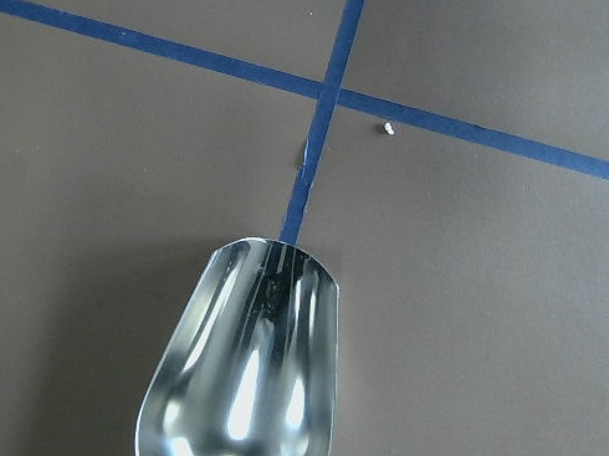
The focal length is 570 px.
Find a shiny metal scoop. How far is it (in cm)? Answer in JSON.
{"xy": [236, 416], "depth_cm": 29.6}
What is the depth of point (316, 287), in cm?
31.4
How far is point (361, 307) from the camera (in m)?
0.32
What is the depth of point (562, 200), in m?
0.32
